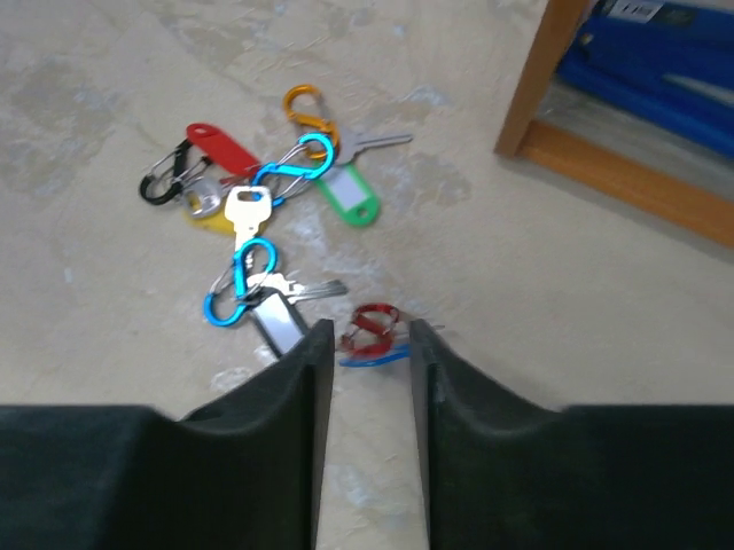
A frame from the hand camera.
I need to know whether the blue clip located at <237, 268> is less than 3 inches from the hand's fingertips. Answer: No.
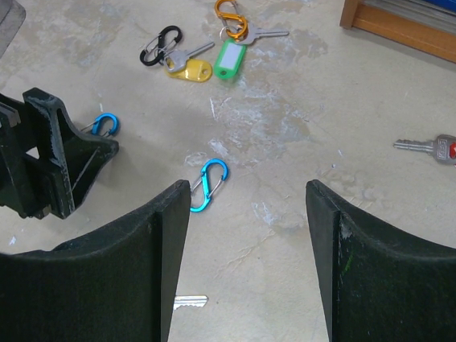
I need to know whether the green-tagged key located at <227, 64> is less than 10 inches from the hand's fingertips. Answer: Yes.
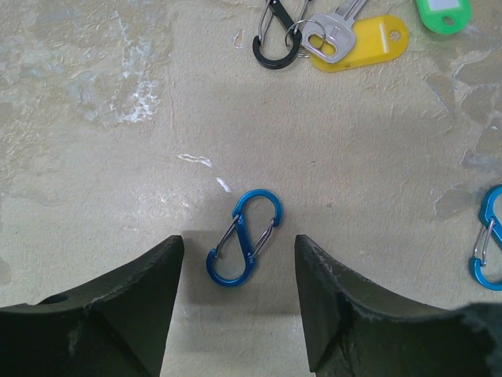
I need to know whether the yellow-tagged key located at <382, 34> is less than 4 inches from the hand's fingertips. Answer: No.
